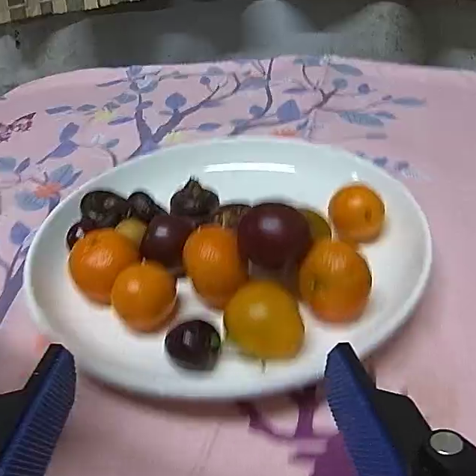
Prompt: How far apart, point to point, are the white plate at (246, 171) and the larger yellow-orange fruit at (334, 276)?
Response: That's roughly 16.9 centimetres.

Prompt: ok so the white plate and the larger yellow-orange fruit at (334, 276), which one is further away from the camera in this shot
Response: The white plate sits farther back.

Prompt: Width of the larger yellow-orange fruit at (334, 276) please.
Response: I'd put it at 3.9 centimetres.

